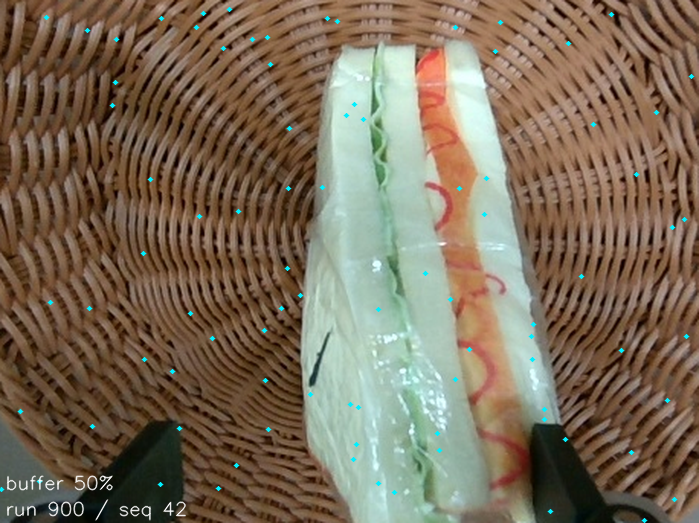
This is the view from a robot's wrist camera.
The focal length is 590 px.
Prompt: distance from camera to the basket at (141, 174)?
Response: approximately 23.2 cm

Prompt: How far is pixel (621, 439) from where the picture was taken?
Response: approximately 21.7 cm

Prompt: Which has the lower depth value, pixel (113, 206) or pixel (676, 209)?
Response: pixel (676, 209)

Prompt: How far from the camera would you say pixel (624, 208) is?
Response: approximately 21.1 cm

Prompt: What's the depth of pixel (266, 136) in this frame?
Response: approximately 22.4 cm

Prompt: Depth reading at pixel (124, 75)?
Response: approximately 22.5 cm

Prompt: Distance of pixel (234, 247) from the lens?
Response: approximately 23.7 cm

